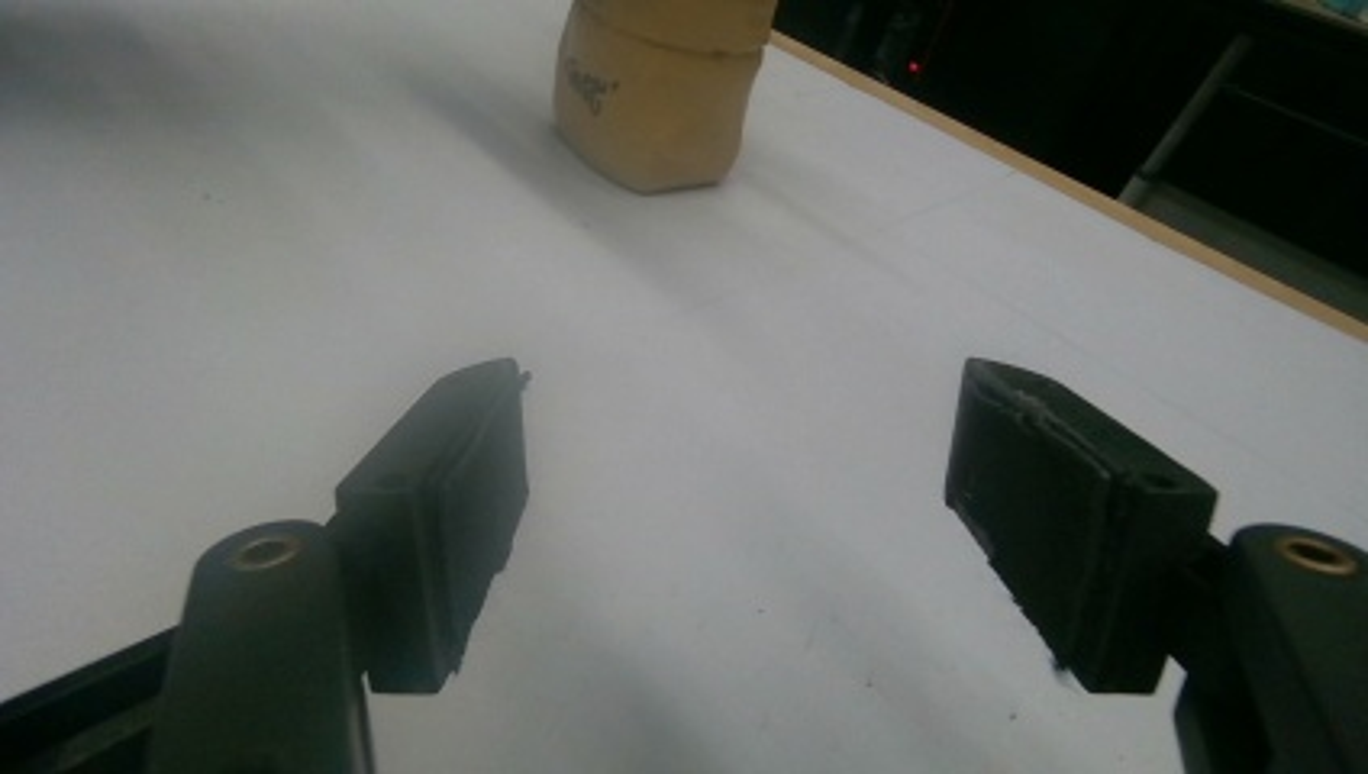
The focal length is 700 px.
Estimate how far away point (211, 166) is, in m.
0.235
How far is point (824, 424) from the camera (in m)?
0.203
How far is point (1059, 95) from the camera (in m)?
1.478
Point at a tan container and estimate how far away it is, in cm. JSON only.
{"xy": [653, 98], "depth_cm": 25.7}
